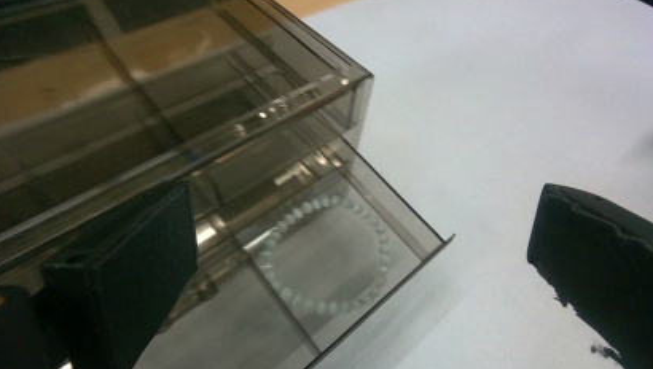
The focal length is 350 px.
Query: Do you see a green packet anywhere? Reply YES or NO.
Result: NO.
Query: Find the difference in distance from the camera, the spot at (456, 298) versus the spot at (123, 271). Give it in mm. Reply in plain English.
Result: Something like 144 mm.
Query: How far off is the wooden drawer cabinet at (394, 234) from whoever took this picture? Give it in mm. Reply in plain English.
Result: I can't spot any wooden drawer cabinet.
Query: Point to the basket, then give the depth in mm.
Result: I can't find the basket in this picture.
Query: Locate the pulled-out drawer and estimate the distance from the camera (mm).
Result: (354, 258), 215 mm
